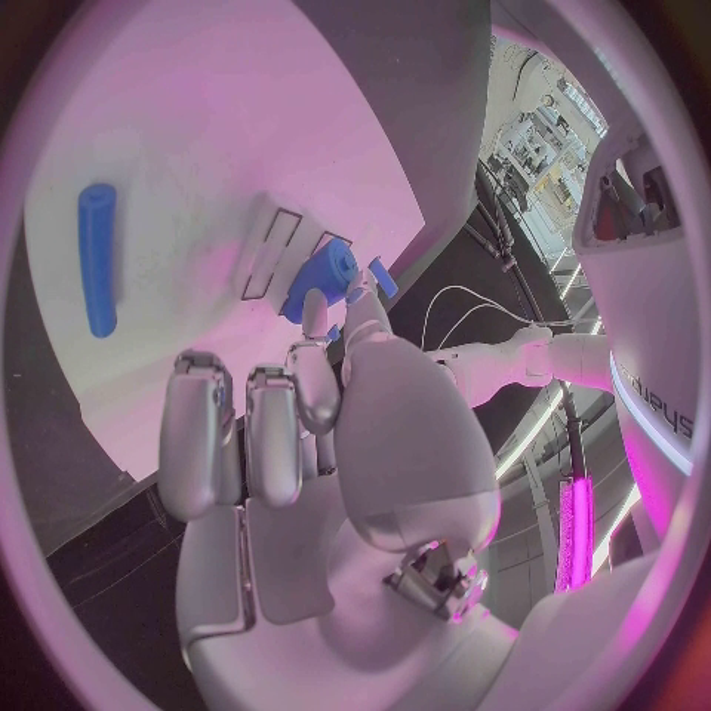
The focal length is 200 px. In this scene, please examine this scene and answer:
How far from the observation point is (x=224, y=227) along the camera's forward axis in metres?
0.081

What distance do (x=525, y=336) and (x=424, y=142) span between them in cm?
44.1

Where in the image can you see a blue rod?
(98, 259)

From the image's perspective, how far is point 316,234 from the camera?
0.116 metres

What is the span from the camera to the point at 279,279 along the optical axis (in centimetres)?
12.4

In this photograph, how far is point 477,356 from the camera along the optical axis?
0.357m

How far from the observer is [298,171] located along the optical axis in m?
0.087

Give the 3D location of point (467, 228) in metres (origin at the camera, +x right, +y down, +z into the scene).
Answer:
(0.422, -0.359, 0.582)

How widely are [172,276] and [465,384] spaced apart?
1.379 feet

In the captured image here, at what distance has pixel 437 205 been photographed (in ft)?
0.856

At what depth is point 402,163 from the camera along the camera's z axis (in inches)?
5.34

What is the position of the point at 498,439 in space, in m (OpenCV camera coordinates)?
(0.852, 0.384, 0.908)

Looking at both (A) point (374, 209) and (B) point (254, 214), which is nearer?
(B) point (254, 214)

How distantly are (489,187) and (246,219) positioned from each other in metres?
0.721

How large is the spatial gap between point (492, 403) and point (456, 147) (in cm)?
104.0

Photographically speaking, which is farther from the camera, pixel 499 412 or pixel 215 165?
pixel 499 412

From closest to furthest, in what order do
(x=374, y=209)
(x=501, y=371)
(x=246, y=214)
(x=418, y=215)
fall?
(x=246, y=214), (x=374, y=209), (x=418, y=215), (x=501, y=371)

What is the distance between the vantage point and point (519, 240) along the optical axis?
34.72 inches
